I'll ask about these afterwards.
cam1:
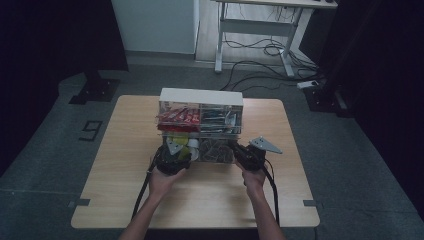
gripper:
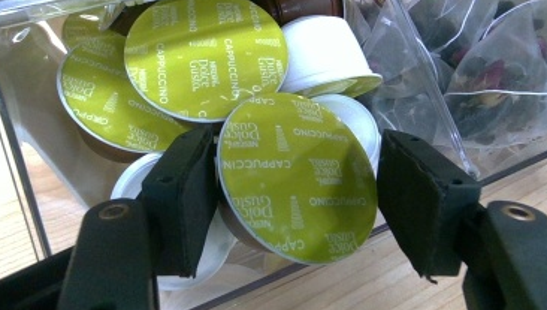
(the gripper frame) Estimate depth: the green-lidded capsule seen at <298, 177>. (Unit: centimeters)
8.2 cm
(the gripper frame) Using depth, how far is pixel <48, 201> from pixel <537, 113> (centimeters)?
25.4 cm
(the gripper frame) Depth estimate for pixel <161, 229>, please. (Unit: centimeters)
6.9 cm
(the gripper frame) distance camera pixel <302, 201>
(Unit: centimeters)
7.9 cm
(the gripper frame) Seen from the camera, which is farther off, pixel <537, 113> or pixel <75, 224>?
pixel <75, 224>
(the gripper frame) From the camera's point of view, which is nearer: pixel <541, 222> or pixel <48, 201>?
pixel <541, 222>
